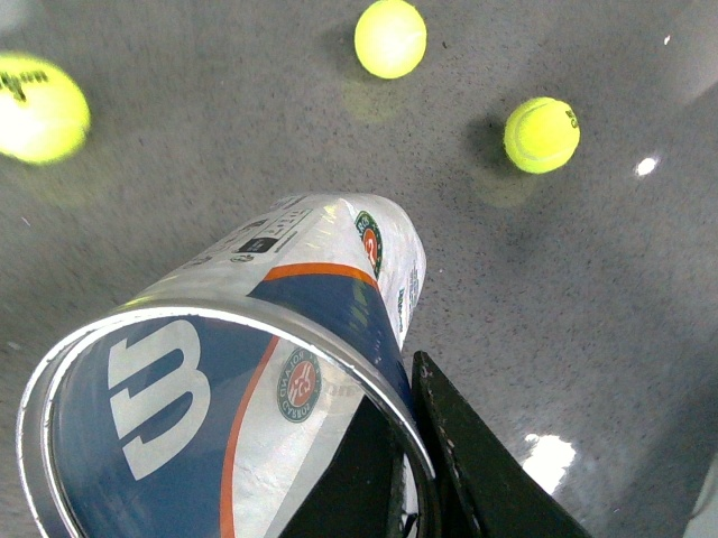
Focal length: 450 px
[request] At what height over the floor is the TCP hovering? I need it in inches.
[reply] 9.2
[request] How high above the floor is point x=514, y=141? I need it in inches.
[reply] 1.6
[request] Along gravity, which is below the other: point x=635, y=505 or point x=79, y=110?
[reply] point x=635, y=505
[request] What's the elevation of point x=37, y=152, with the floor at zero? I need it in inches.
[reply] 1.1
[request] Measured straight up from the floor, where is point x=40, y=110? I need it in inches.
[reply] 2.1
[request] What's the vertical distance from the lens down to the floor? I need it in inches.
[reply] 13.0
